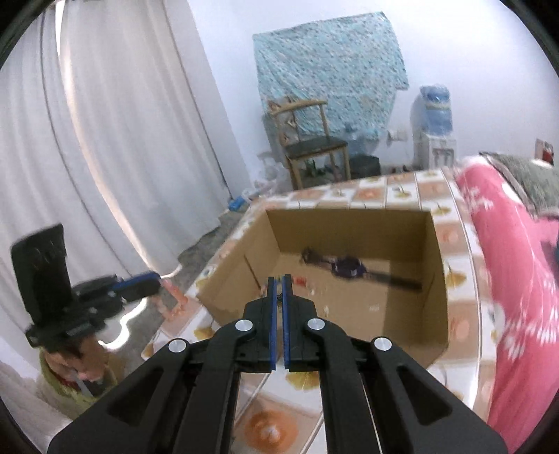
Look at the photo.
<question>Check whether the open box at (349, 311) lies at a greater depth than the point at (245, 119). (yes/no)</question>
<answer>no</answer>
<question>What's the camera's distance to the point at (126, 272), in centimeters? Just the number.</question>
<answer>109.6</answer>
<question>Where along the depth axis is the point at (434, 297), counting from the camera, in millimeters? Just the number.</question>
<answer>196</answer>
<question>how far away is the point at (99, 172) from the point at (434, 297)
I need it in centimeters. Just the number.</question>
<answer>146.2</answer>
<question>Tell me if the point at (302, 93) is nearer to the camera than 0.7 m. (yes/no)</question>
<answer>no</answer>
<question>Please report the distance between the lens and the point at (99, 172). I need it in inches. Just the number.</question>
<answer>35.1</answer>
